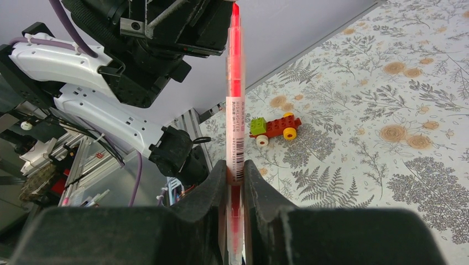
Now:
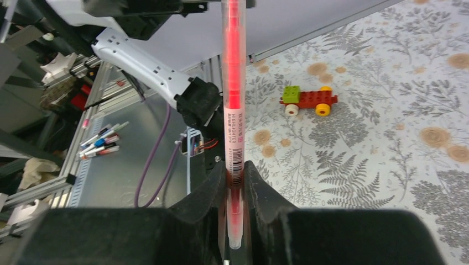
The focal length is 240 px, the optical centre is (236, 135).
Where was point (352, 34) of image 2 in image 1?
[302, 67]
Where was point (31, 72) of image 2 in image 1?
[11, 168]
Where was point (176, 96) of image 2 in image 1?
[151, 146]
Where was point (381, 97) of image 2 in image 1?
[339, 111]
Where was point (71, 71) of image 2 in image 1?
[51, 155]
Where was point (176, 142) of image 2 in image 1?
[157, 197]
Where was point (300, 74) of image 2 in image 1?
[264, 109]
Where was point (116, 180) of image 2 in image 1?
hidden
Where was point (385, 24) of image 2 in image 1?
[326, 54]
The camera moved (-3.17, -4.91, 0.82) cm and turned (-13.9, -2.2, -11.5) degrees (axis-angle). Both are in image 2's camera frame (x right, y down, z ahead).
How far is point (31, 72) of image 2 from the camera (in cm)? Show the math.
Same point in image 1: (11, 168)
Lens distortion: small
With the camera's turn undone = (11, 168) rotated by (13.9, 2.2, 11.5) degrees = (28, 66)
Disparity in y = 66 - 72 = -6 px, too small to triangulate
Depth by eye ≈ 223.3 cm
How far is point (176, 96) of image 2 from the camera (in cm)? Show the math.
Same point in image 1: (151, 146)
Lens distortion: small
With the camera's turn undone = (151, 146) rotated by (13.9, 2.2, 11.5) degrees = (164, 71)
Disparity in y = 71 - 96 = -25 px
Pixels from centre = 71 - 135 = -64 px
Depth = (focal length * move down - pixels from centre * move ahead) / disparity = (240 * (-4.91) - (-64) * 0.82) / (-25) = (-1178.4 - (-52.48)) / (-25) = -1125.92 / (-25) = 45.0 cm
